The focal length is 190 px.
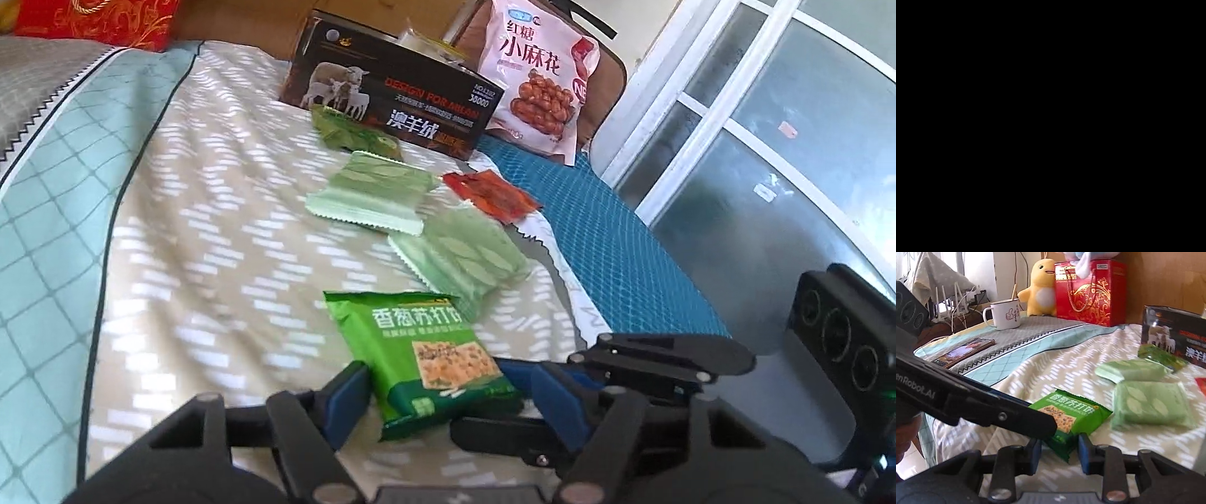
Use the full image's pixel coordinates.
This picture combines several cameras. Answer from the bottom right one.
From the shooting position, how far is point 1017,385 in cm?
24.3

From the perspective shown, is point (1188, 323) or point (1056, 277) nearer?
point (1188, 323)

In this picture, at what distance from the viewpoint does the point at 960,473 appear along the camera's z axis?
64mm

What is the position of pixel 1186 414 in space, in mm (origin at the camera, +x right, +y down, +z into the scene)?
(124, 31, 145)

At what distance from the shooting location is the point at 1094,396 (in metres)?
0.217

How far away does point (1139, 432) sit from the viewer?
0.530 feet

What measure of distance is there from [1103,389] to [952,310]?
2.773 feet

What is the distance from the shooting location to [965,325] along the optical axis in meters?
0.785

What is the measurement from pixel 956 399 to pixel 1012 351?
0.288m

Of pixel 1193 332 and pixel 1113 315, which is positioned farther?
pixel 1113 315

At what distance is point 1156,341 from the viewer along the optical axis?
32.7cm

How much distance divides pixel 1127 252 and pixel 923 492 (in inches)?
25.86

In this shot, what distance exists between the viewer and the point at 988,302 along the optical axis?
840 mm

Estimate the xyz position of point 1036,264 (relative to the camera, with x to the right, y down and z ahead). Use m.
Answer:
(-0.052, -0.401, 0.605)

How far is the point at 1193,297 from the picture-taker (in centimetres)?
38.7

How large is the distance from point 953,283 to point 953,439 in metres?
0.837
